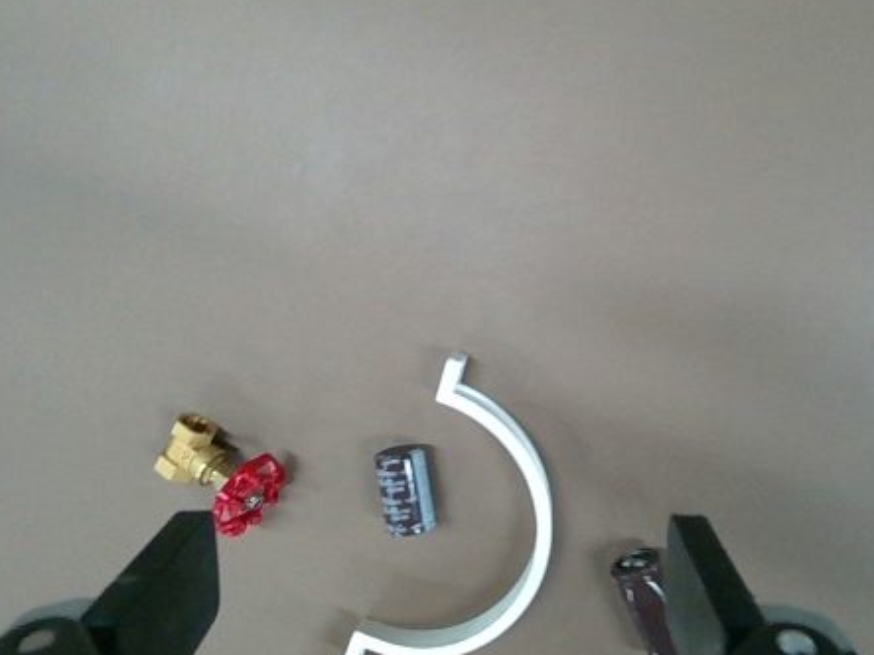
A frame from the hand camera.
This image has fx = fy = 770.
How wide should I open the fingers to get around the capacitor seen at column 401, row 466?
Roughly 0.028 m.
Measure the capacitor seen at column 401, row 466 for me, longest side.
Roughly 0.050 m.
